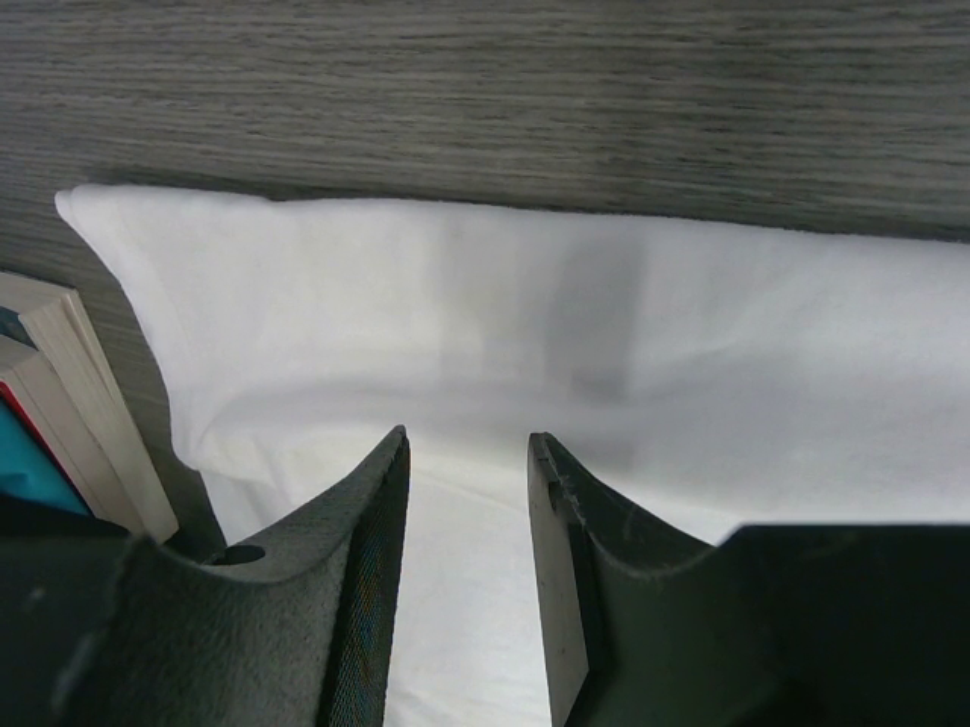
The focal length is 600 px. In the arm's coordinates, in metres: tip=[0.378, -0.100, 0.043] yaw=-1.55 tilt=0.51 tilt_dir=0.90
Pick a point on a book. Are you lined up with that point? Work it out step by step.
Book: pixel (41, 314)
Going straight down, the gripper lands at: (502, 396)
Gap right in the image ≈ -0.188 m
Gap up in the image ≈ -0.010 m, after correcting for the viewing angle (in raw pixels, the point is above the landing spot)
Image right, in the arm's axes = (cos(yaw), sin(yaw)) = (cos(-1.55), sin(-1.55)) = (0.021, -1.000)
Image up, in the arm's axes = (-sin(yaw), cos(yaw)) = (1.000, 0.021)
Move = gap right · image right + gap up · image up = -0.188 · (0.021, -1.000) + (-0.010) · (1.000, 0.021) = (-0.014, 0.188) m
Goal = tip + move = (0.378, -0.100) + (-0.014, 0.188) = (0.364, 0.088) m
Distance to move = √((-0.014)² + 0.188²) = 0.189 m
Lined up (within 0.02 m)? 0.189 ≥ 0.02, so no
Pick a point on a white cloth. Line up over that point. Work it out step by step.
White cloth: pixel (735, 371)
Going straight down, the gripper lands at: (502, 396)
Gap right in the image ≈ 0.056 m
Gap up in the image ≈ 0.022 m
Image right, in the arm's axes = (cos(yaw), sin(yaw)) = (cos(-1.55), sin(-1.55)) = (0.021, -1.000)
Image up, in the arm's axes = (-sin(yaw), cos(yaw)) = (1.000, 0.021)
Move = gap right · image right + gap up · image up = 0.056 · (0.021, -1.000) + 0.022 · (1.000, 0.021) = (0.023, -0.056) m
Goal = tip + move = (0.378, -0.100) + (0.023, -0.056) = (0.401, -0.156) m
Distance to move = √(0.023² + (-0.056)²) = 0.061 m
Lined up already (within 0.02 m)? 0.061 ≥ 0.02, so no
